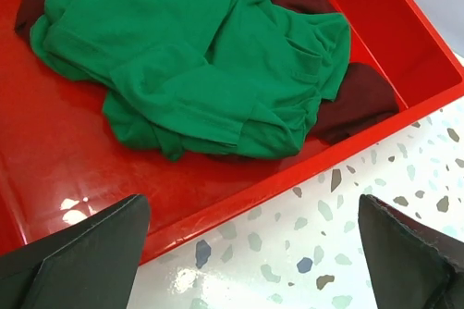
A vertical line starts at the photo's centre and slides sideways. To cross the red tray at <47, 158> before reaching a side edge, which way should it slide, left or right?
left

If the red tray at <47, 158> were pushed to the right in the image, would it end up nearer the photo's centre?
yes

